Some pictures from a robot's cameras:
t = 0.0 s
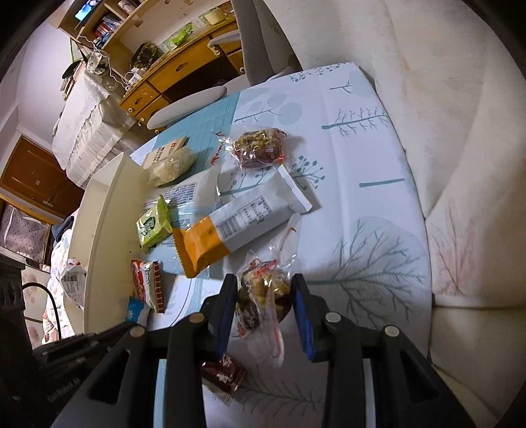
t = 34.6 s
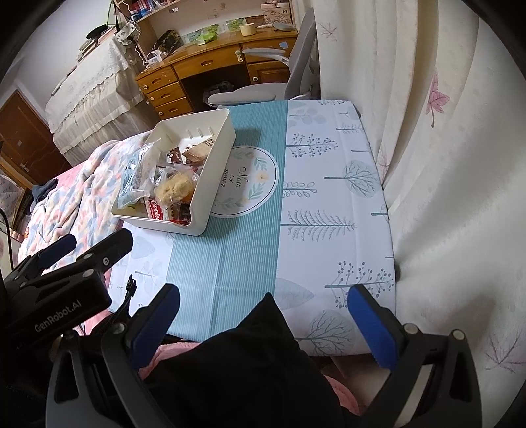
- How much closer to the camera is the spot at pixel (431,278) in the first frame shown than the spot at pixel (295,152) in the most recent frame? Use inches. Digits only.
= 13
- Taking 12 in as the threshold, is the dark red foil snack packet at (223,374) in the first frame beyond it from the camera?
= No.
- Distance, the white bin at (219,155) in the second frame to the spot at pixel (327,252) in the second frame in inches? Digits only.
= 12
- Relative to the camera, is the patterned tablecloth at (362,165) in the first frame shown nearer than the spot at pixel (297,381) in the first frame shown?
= No.
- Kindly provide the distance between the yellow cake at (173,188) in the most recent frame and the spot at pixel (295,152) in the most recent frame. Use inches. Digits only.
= 11
